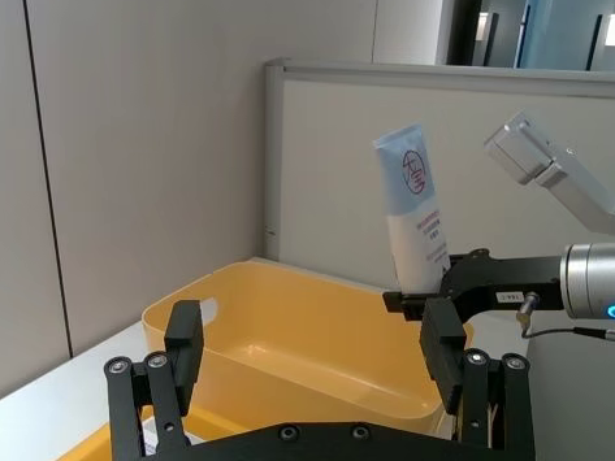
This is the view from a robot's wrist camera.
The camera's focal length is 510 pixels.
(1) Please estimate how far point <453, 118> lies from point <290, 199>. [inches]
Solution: 12 in
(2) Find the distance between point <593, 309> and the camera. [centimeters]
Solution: 37 cm
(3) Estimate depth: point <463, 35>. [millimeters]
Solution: 2235 mm
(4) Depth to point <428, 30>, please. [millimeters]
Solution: 1508 mm
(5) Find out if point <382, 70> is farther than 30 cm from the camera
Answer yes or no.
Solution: yes
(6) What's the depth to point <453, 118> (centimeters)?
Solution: 72 cm
